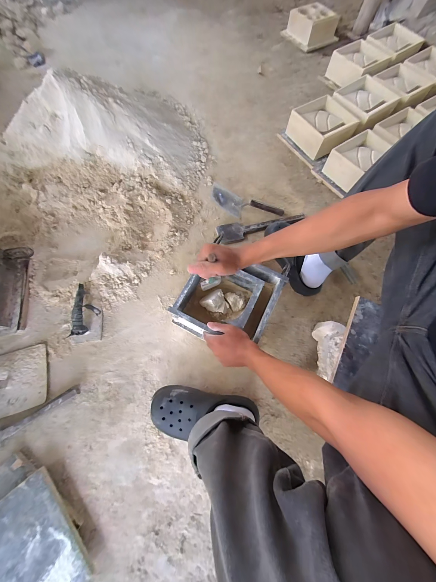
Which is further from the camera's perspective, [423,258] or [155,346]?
[155,346]

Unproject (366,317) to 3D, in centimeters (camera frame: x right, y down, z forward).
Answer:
(35.5, 6.1, 51.4)

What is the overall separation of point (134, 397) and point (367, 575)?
23.32 inches

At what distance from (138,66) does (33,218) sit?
3.104ft

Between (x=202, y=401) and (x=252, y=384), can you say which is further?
(x=252, y=384)

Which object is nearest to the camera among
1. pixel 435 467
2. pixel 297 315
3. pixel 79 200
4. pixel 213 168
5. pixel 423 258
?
pixel 435 467

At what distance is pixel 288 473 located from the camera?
0.254 m

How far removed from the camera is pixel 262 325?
0.540m

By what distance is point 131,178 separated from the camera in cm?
79.8

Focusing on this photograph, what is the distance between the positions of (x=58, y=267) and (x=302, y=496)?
33.92 inches

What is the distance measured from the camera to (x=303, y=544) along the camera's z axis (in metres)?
0.170

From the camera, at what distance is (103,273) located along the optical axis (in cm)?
69.4

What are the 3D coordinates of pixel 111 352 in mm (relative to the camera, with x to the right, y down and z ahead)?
(-315, 178, 659)

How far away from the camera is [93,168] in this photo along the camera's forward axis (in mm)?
779

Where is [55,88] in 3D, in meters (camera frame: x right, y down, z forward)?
(-0.511, -0.643, 0.659)

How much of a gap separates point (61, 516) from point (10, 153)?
1144 mm

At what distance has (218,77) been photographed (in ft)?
3.462

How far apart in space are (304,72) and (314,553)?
182.2 cm

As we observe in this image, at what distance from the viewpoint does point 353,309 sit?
52.7 centimetres

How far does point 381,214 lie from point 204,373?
549mm

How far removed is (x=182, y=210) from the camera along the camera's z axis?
823 millimetres

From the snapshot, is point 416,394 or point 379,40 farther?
point 379,40

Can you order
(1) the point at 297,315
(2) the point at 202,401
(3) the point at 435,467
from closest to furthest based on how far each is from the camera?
(3) the point at 435,467, (2) the point at 202,401, (1) the point at 297,315
